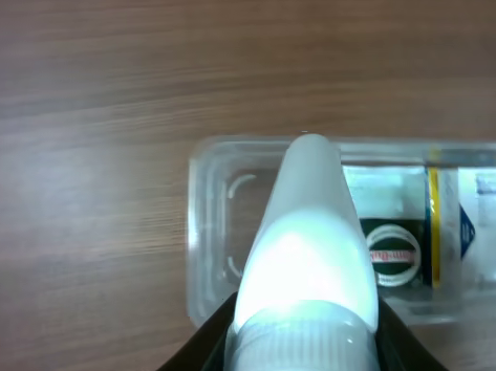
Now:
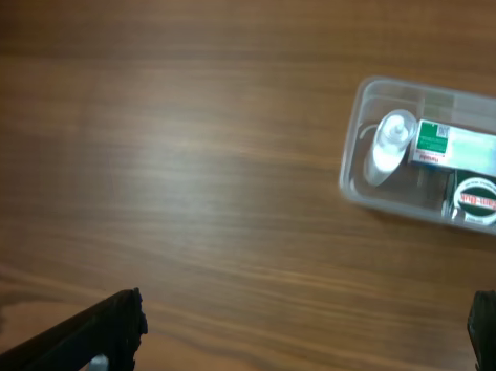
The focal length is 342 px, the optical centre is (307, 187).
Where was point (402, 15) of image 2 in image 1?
[255, 14]
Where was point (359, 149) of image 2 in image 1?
[234, 210]
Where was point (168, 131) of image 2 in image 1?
out of view
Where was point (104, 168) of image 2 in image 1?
out of view
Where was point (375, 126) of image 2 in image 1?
[247, 176]
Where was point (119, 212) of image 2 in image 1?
out of view
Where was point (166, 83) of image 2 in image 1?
out of view
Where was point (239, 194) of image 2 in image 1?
[74, 314]
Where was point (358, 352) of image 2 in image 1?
out of view
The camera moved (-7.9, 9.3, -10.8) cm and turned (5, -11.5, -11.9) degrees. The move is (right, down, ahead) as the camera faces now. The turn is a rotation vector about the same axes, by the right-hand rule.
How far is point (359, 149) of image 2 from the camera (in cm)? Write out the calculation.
Match in image 1: (234, 210)
Lens distortion: small
Without the rotation = (234, 210) rotated by (-5, 11.5, 11.9) degrees = (297, 231)
Parallax in y = 231 - 149 = 82 px
Pixels from centre = 231 - 187 = 44 px
Depth = (focal length * move down - pixels from centre * move ahead) / parallax = (342 * 9.3 - 44 * (-10.8)) / 82 = (3180.6 - (-475.2)) / 82 = 3655.8 / 82 = 44.6 cm
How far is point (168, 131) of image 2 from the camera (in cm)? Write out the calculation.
Match in image 1: out of view, so can't triangulate
Estimated depth: about 45.4 cm
